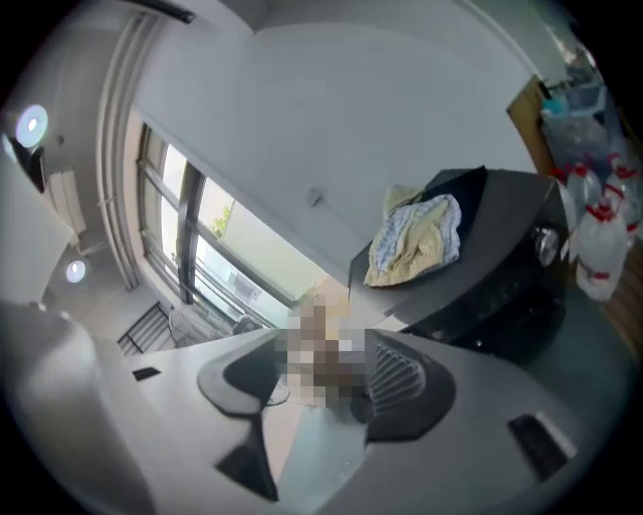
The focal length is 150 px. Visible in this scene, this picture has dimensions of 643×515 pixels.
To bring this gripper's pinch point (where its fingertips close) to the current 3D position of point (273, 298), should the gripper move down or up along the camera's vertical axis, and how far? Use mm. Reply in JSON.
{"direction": "down", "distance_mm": 506}

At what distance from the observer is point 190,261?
2035mm

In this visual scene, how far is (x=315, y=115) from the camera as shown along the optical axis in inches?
26.27

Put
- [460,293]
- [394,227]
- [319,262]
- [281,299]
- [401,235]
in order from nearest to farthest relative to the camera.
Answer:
[460,293]
[401,235]
[394,227]
[319,262]
[281,299]

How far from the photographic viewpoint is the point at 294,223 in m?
1.03

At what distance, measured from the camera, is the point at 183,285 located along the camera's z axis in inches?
93.65

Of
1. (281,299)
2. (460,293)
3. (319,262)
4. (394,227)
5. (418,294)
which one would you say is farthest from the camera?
(281,299)

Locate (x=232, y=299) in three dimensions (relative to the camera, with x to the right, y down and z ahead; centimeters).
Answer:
(-143.4, 69.6, 219.8)

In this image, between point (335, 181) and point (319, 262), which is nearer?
point (335, 181)

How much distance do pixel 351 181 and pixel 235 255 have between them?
1642 millimetres

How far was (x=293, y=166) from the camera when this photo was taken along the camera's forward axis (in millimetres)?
842

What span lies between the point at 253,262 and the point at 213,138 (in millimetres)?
1322

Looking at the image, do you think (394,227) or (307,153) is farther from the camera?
(307,153)

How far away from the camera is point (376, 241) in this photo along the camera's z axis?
511 mm

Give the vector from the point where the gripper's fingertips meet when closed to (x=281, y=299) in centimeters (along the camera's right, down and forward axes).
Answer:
(-49.9, 49.9, 176.0)

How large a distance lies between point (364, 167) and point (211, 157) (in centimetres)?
115.0

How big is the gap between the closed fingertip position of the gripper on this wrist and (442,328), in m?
0.26

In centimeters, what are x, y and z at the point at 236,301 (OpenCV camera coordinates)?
(-136.3, 72.6, 220.2)

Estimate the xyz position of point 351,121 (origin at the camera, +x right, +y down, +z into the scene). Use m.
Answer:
(0.160, -0.727, 0.648)

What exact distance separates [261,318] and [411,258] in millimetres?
2461

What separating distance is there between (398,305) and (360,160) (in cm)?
77.6

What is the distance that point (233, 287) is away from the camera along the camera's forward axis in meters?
2.07

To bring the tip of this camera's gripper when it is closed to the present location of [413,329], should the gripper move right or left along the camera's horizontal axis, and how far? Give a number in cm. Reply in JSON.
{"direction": "right", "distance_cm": 17.5}

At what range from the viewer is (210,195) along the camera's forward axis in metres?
1.46

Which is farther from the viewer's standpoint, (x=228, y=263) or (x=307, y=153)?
(x=228, y=263)

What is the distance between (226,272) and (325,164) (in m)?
1.95

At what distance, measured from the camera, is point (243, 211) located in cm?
143.6
